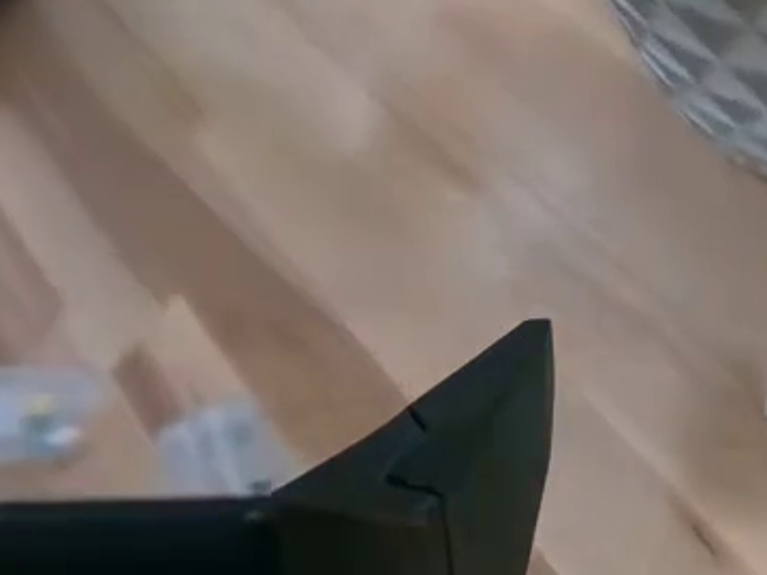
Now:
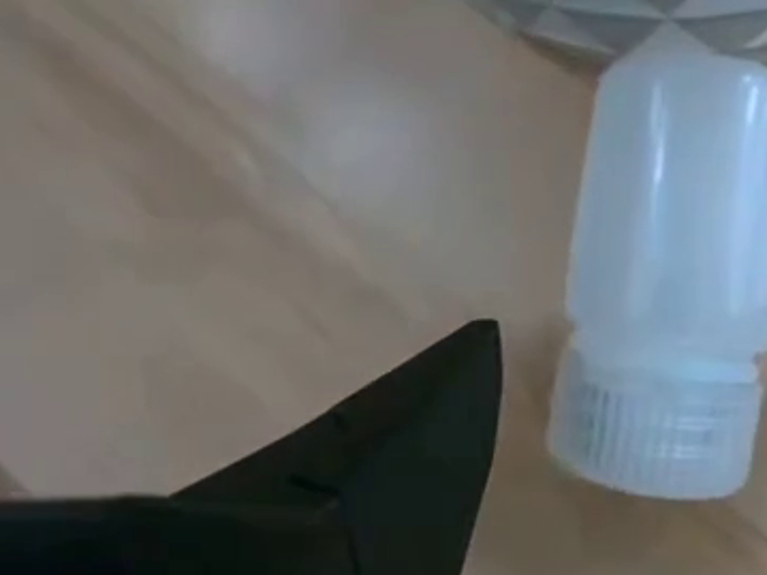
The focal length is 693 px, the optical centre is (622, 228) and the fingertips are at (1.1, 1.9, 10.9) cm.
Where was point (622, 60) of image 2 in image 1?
out of view
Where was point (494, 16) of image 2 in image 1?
[733, 159]
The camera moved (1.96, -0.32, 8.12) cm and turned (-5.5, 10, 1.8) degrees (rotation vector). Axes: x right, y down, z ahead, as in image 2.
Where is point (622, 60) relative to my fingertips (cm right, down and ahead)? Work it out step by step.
In image 1: out of view, so can't triangulate
Estimated depth ~ 10.7 cm
Right of the camera = (x - centre x) * depth / focal length = (622 - 622) * 10.7 / 693 = 0.0 cm
Down from the camera = (y - centre y) * depth / focal length = (60 - 228) * 10.7 / 693 = -2.6 cm
Offset = (right, down, depth) - fingertips = (0.0, -2.6, 10.7) - (1.1, 1.9, 10.9) = (-1.1, -4.5, -0.2) cm
If I closed now, would that point be between the fingertips? no
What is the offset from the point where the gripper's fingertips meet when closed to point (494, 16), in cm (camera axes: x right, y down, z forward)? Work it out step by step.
In image 1: (733, 159)
Lens distortion: small
With the camera's turn undone = (733, 159) rotated by (5.5, -10, -1.8) degrees = (608, 91)
Parallax in x = 608 - 494 = 114 px
Pixels from centre = 608 - 622 = -14 px
Depth = (focal length * move right - pixels from centre * move ahead) / parallax = (693 * 1.96 - (-14) * 8.12) / 114 = (1358.28 - (-113.68)) / 114 = 1471.96 / 114 = 12.9 cm
Right of the camera = (x - centre x) * depth / focal length = (494 - 622) * 12.9 / 693 = -2.4 cm
Down from the camera = (y - centre y) * depth / focal length = (16 - 228) * 12.9 / 693 = -3.9 cm
Offset = (right, down, depth) - fingertips = (-2.4, -3.9, 12.9) - (1.1, 1.9, 10.9) = (-3.5, -5.8, 2.0) cm
If I closed now, would that point be between the fingertips? no
